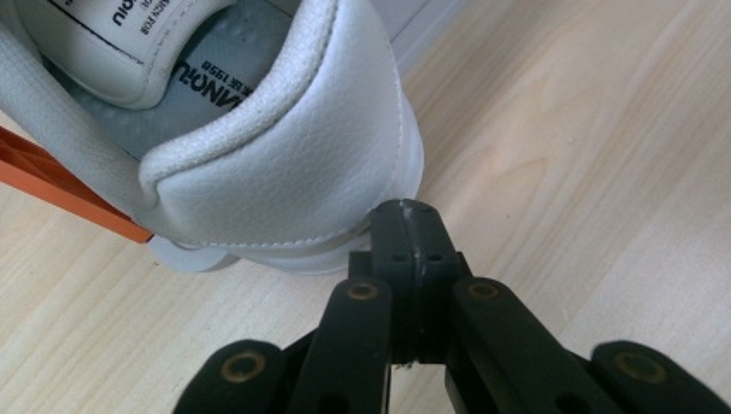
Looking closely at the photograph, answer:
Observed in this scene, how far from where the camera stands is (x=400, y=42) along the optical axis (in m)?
0.167

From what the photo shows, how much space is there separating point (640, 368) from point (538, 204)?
0.115 m

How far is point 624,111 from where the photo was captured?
0.532 ft

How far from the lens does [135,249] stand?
0.176 meters

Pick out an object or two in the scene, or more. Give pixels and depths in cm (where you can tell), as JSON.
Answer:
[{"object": "white shoe", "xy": [285, 173]}, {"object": "orange strip", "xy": [61, 183], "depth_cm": 13.3}]

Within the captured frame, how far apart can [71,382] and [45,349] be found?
0.80 inches

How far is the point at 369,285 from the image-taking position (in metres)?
0.072

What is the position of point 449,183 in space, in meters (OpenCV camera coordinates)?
(0.037, -0.011, 0.166)

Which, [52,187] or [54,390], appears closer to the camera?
[52,187]

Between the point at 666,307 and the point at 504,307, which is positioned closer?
the point at 504,307

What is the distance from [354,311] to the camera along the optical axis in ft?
0.213

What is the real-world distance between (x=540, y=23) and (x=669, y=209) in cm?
9.9

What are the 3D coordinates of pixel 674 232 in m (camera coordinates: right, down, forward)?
(0.129, 0.010, 0.154)

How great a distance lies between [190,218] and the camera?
9.5 cm

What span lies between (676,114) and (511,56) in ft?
0.243

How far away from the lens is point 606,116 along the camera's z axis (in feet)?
0.534

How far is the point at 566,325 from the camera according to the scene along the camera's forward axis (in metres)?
0.154

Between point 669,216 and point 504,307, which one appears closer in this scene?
point 504,307
